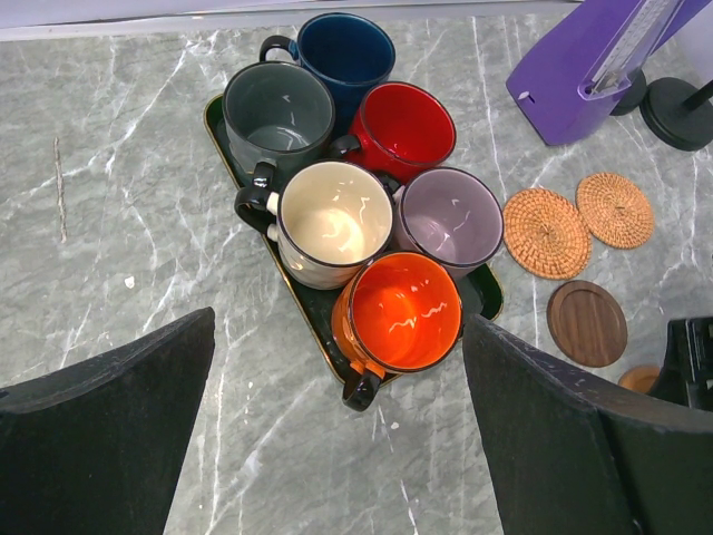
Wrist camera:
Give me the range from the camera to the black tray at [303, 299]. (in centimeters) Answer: That's 38.9 cm.
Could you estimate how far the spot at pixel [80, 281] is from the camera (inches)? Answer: I'd say 14.3 in.
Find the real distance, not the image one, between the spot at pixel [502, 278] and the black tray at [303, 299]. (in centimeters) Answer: My estimate is 20.5 cm.
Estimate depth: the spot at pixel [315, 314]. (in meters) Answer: Roughly 0.387 m.
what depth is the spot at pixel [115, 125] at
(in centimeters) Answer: The spot at pixel [115, 125] sits about 41.5 cm away.
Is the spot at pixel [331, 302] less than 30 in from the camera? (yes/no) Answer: yes
